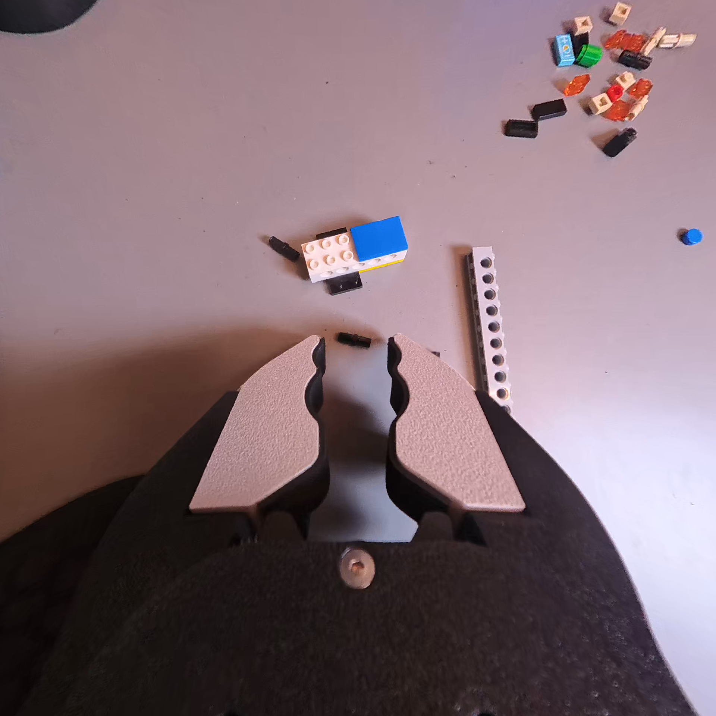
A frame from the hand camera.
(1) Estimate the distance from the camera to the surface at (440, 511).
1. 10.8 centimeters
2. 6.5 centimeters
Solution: 2
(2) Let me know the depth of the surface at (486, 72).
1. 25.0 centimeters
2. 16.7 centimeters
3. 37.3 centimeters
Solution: 2
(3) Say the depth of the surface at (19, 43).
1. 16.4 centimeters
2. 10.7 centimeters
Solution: 1
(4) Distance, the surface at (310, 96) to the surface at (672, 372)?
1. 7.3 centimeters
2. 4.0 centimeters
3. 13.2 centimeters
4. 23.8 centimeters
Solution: 4
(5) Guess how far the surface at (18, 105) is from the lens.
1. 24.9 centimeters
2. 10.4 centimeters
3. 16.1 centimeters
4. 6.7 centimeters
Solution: 3
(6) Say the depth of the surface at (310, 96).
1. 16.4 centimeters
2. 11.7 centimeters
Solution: 1
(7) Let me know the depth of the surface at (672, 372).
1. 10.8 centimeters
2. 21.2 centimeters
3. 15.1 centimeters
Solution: 3
